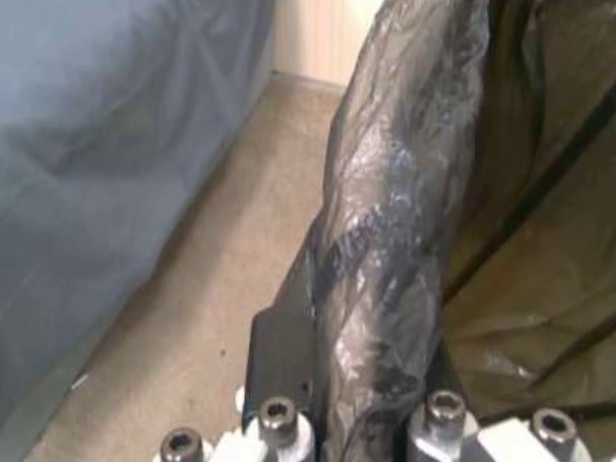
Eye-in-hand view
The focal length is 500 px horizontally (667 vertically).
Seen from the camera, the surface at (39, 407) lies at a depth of 54.1 cm.
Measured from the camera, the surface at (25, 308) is 40.5 cm away.
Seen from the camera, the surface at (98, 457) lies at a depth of 54.2 cm.
